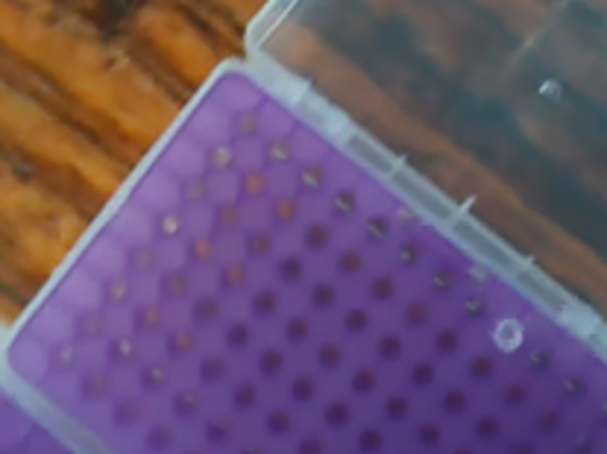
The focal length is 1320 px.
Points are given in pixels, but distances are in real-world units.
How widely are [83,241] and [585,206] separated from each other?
122 millimetres

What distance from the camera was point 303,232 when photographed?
0.282 metres

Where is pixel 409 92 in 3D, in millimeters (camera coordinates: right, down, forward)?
(26, -33, 323)

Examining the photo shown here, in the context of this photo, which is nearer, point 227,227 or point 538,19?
point 227,227

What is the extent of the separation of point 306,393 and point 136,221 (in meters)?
0.052

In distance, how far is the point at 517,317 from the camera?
0.278 meters

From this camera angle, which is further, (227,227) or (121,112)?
(121,112)

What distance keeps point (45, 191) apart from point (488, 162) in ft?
0.359

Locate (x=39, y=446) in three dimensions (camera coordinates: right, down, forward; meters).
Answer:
(-0.056, 0.046, 0.285)

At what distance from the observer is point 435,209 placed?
28.1 cm

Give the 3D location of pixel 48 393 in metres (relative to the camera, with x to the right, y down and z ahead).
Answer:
(-0.054, 0.035, 0.285)

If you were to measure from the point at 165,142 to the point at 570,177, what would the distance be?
0.102m

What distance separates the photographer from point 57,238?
0.329m

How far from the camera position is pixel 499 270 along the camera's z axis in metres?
0.279

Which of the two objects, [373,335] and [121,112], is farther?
[121,112]

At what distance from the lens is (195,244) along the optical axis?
0.928 feet

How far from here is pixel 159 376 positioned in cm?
28.3

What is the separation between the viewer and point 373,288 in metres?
0.281

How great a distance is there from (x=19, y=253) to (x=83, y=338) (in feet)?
0.177

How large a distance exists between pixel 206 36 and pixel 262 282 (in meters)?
0.075

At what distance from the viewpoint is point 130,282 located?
0.284 m
